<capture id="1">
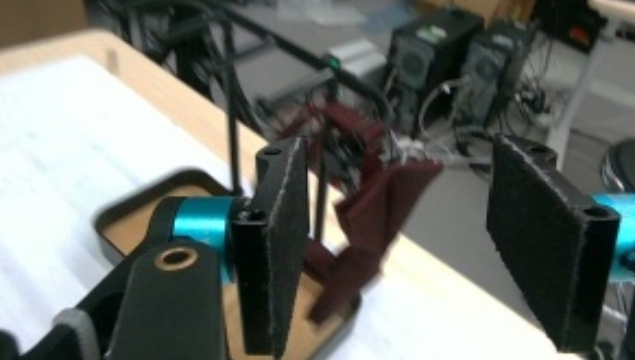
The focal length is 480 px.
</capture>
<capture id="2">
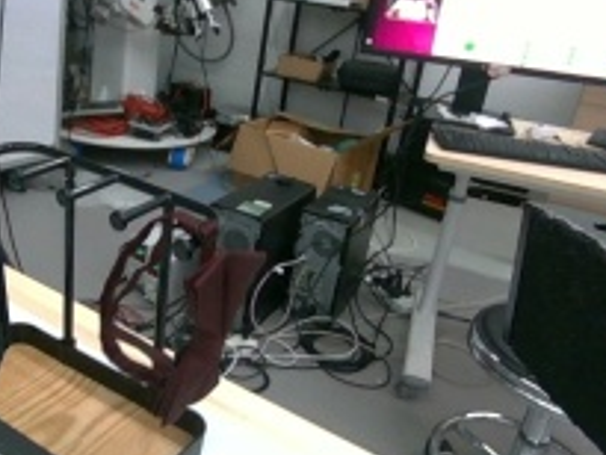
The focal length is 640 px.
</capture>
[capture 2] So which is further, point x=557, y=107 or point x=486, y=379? Point x=557, y=107, it's more distant.
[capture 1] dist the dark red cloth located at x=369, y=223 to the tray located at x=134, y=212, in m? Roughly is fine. Roughly 0.25 m in a straight line.
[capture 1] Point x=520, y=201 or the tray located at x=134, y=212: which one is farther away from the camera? The tray located at x=134, y=212 is farther.
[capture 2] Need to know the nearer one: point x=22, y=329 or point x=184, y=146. Point x=22, y=329, by the look of it.
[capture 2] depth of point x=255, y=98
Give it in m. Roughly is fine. The camera is 3.26 m from point x=255, y=98.
